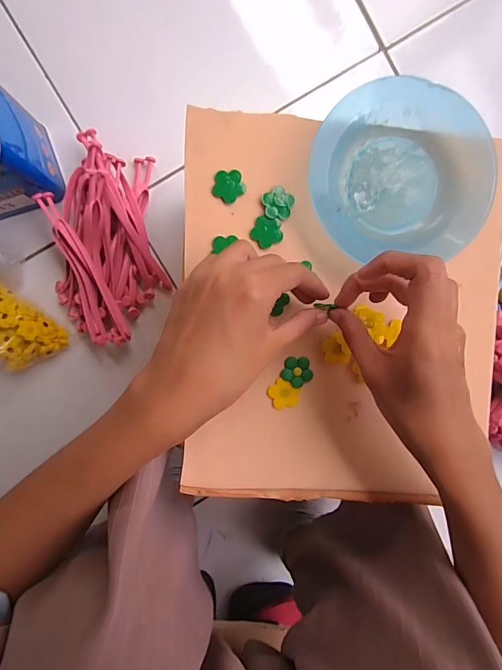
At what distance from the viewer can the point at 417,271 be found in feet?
0.695

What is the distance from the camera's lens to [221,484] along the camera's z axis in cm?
30.9

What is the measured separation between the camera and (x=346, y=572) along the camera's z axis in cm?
32.5

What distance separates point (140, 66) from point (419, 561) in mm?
642

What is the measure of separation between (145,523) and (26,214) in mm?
438

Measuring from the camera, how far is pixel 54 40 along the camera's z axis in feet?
1.689

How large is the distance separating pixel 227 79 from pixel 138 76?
0.120 m

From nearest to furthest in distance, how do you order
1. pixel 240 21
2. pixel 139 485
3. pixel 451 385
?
pixel 451 385 < pixel 139 485 < pixel 240 21

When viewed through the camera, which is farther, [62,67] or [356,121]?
[62,67]

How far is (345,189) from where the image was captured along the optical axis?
29.7 centimetres

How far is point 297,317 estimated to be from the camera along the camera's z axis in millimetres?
263

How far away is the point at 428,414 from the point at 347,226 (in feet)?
0.466

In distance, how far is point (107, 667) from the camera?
16.9 centimetres

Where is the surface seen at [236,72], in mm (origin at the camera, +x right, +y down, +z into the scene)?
(-20, -365, 563)

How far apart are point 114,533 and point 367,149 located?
0.983 ft

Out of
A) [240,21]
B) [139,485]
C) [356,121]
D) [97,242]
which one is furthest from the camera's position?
[240,21]

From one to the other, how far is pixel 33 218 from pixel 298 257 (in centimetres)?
39.1

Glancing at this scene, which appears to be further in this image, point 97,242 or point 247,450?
point 97,242

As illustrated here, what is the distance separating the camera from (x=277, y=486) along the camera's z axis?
0.314 meters

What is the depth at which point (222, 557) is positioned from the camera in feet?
1.861

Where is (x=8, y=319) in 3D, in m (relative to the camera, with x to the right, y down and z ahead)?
(-0.283, -0.018, 0.473)

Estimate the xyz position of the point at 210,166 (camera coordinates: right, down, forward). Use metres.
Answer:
(-0.030, -0.122, 0.294)

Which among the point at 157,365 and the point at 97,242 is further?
the point at 97,242
